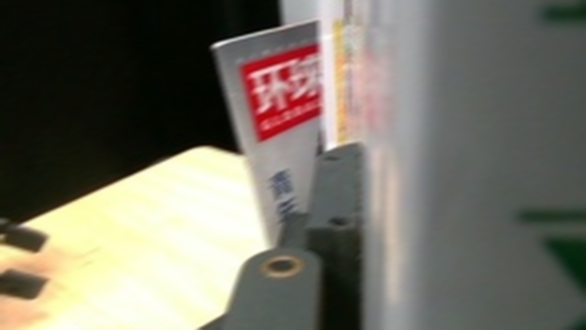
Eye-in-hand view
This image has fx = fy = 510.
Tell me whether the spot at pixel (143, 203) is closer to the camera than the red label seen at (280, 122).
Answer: No
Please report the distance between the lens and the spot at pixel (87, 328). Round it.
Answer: About 52cm
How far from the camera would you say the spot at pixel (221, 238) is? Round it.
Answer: About 63cm
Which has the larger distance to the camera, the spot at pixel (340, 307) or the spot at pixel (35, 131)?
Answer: The spot at pixel (35, 131)
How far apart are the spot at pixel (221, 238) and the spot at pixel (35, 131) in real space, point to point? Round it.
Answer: About 124cm
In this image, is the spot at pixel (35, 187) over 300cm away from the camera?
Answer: No
